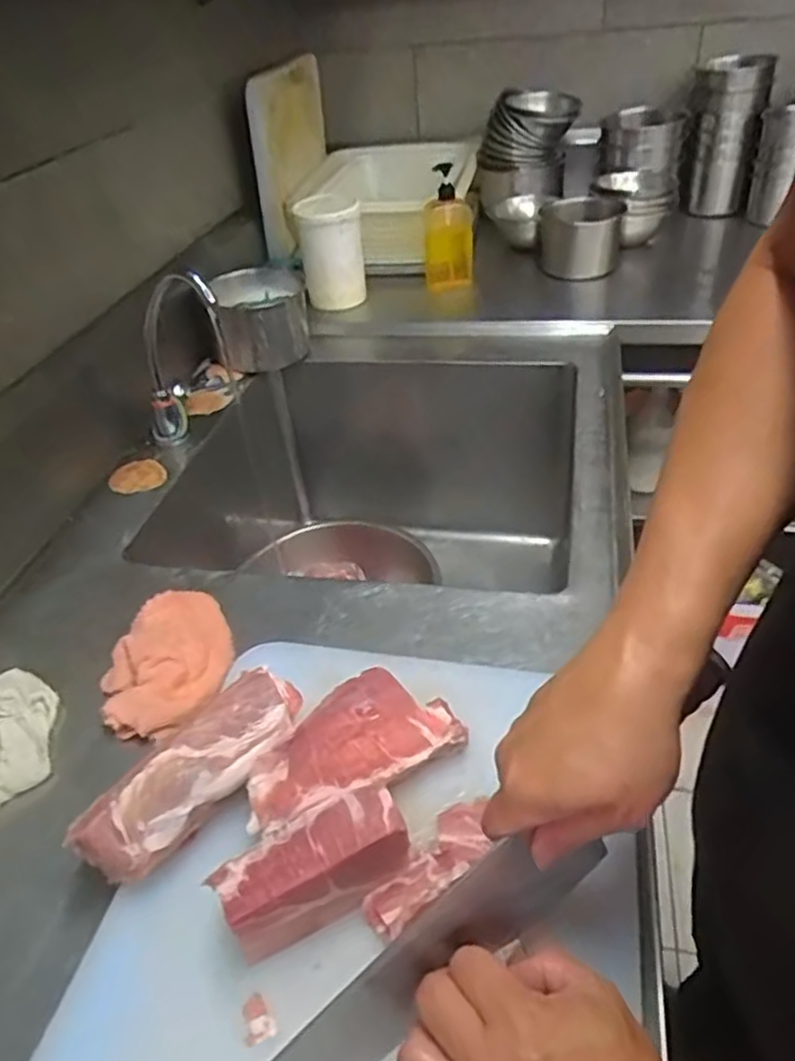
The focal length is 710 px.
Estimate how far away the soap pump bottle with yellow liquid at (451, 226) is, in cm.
129.6
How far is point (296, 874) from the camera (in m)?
0.44
